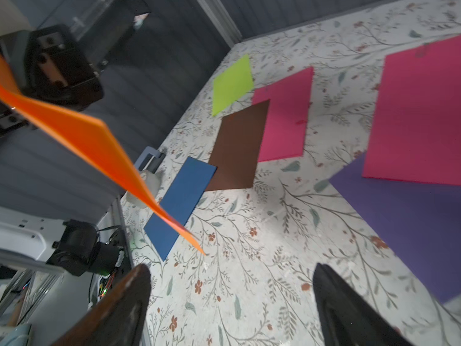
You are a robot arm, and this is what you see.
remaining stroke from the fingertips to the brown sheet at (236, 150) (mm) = 351
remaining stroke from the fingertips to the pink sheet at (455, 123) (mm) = 156
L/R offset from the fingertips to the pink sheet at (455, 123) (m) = 0.240 right
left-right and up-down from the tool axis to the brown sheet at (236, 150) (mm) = 1 right, then 101 down
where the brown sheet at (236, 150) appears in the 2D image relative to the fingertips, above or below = above
